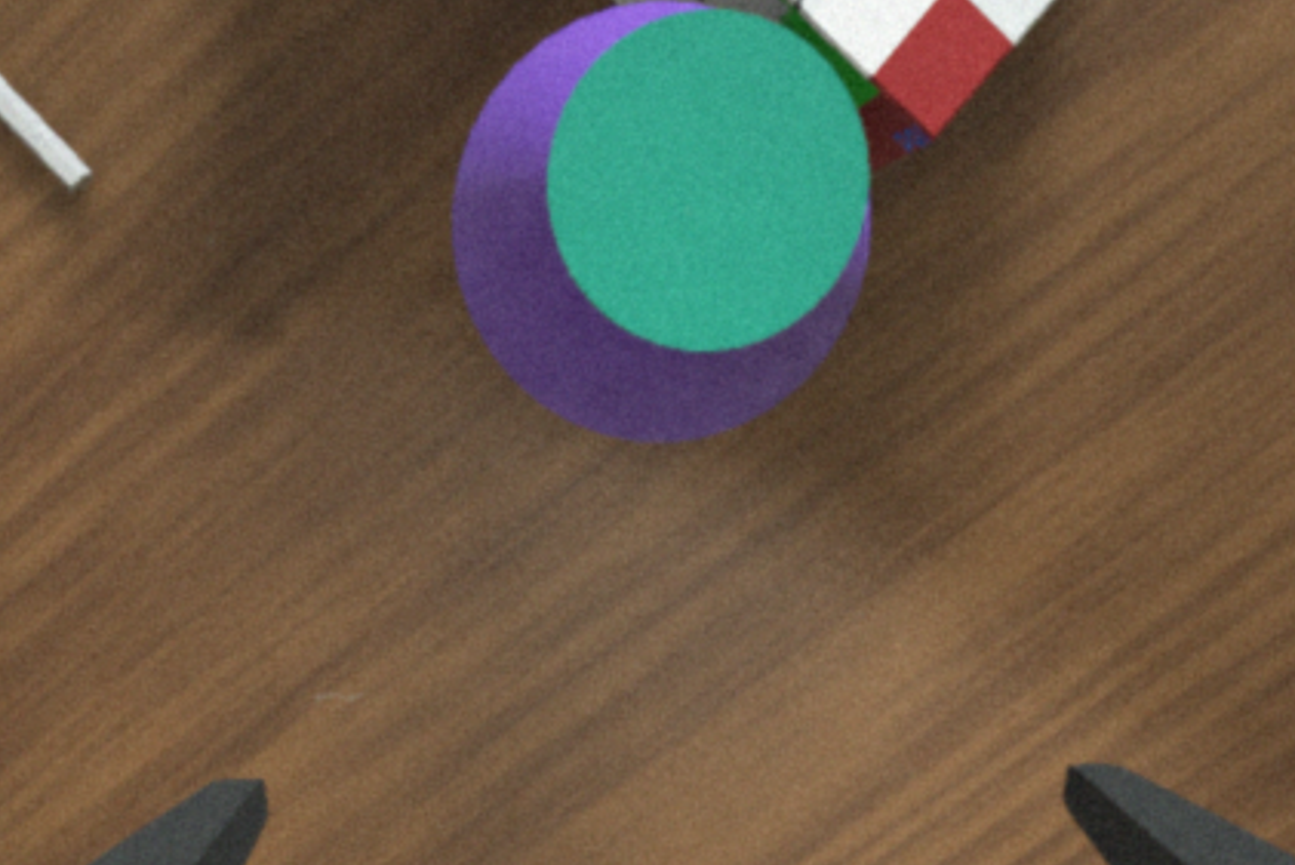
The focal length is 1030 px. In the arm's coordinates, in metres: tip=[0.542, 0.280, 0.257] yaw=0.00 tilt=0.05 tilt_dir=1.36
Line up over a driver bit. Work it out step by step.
Driver bit: pixel (10, 109)
Where the gripper would land: (616, 502)
Offset right in the image ≈ -0.153 m
Offset up in the image ≈ 0.104 m
Image right, in the arm's axes = (cos(yaw), sin(yaw)) = (cos(0.00), sin(0.00)) = (1.000, 0.000)
Image up, in the arm's axes = (-sin(yaw), cos(yaw)) = (0.000, 1.000)
Move = offset right × image right + offset up × image up = -0.153 × (1.000, 0.000) + 0.104 × (0.000, 1.000) = (-0.153, 0.104) m
Goal = tip + move = (0.542, 0.280) + (-0.153, 0.104) = (0.389, 0.384) m
Length of the move = √((-0.153)² + 0.104²) = 0.185 m
Lined up to begin with (within 0.02 m)? 0.185 ≥ 0.02, so no
